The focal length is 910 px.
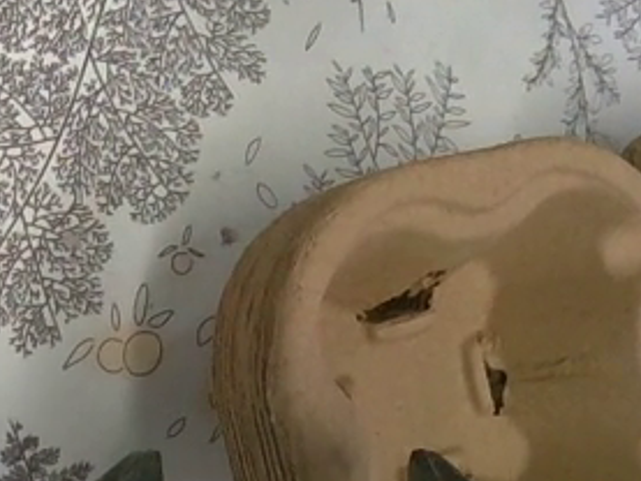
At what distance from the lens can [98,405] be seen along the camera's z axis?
0.21 meters

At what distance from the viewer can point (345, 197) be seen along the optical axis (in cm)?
16.9

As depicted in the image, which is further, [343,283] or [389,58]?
[389,58]

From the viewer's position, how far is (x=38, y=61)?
0.714ft

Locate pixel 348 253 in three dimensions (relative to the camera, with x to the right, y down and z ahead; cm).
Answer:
(0.5, 0.3, 16.8)

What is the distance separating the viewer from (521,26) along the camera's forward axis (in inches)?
11.28

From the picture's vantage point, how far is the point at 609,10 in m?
0.30

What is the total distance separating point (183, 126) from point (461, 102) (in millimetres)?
86

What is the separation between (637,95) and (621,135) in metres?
0.01

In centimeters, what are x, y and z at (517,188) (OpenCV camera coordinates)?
(3.9, -1.0, 18.6)

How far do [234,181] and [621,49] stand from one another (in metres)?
0.14

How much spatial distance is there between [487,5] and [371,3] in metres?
0.04

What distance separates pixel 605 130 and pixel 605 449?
12.2 centimetres

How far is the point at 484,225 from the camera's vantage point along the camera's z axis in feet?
0.60

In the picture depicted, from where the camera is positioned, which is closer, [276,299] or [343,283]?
[276,299]

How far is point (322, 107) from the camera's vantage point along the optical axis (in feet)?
0.82

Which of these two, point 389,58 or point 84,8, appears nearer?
point 84,8

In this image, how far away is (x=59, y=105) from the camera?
0.22 meters

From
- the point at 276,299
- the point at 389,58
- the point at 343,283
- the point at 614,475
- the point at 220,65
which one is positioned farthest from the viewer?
the point at 389,58

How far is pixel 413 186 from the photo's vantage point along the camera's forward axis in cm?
17.4

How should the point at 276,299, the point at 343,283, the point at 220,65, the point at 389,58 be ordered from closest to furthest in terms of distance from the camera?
the point at 276,299
the point at 343,283
the point at 220,65
the point at 389,58

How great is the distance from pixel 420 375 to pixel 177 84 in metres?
0.09

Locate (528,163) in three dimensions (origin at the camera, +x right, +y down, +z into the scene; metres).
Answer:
(0.041, -0.015, 0.187)
